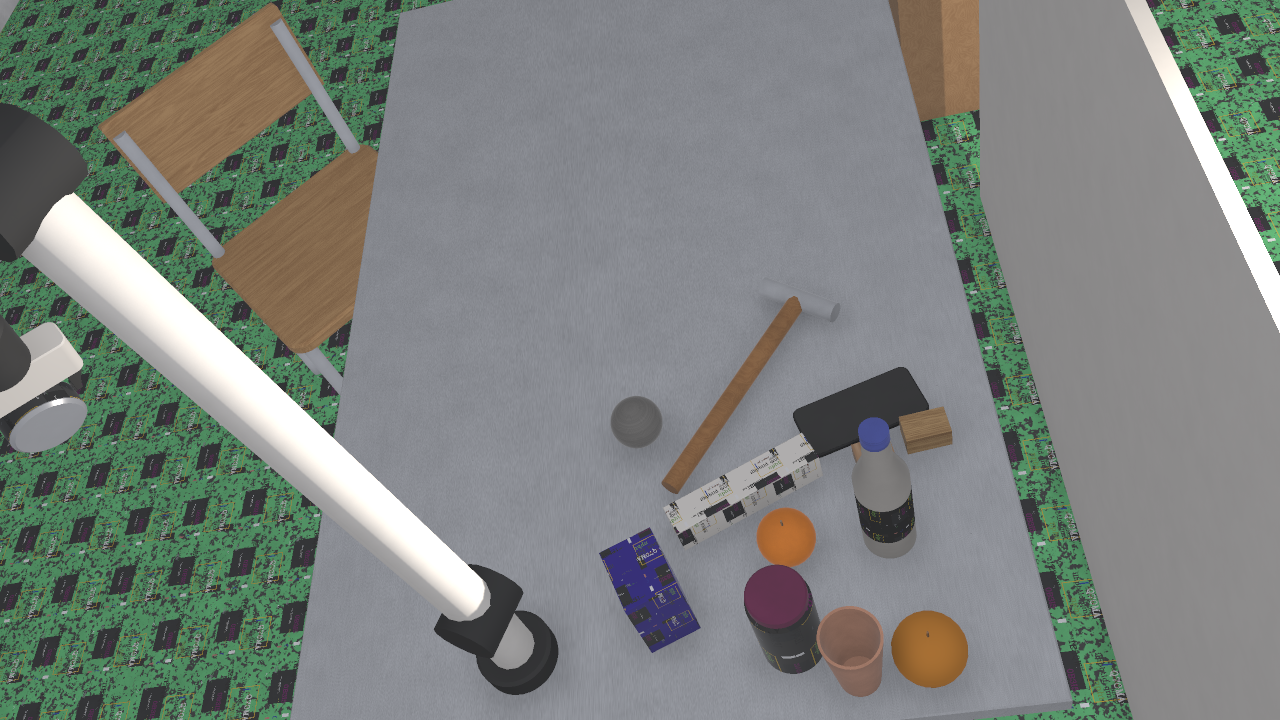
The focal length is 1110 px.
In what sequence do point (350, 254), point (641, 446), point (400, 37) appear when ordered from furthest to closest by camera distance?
point (350, 254) → point (400, 37) → point (641, 446)

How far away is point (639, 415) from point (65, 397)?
2.127ft

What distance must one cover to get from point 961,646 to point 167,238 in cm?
281.0

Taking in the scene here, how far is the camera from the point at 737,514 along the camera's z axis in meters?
1.314

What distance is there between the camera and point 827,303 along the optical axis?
144.6 centimetres

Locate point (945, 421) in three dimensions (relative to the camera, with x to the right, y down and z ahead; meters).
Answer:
(0.358, 0.072, 1.300)

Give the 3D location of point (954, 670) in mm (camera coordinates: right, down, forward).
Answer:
(317, 312, 1117)

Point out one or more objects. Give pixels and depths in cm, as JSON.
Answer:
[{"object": "cup", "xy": [852, 647], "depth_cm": 118.0}, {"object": "jar", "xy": [783, 618], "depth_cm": 109.5}]

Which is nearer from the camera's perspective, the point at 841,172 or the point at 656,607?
the point at 656,607

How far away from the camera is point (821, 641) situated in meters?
1.114

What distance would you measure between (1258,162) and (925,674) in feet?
6.161

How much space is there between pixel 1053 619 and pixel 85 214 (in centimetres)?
177.4

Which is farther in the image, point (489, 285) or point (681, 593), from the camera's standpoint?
point (489, 285)

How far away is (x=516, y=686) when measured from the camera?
1245 mm

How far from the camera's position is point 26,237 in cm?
70.4

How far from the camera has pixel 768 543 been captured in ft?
4.076

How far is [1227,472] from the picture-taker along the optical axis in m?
1.161

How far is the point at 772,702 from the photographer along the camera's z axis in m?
1.194
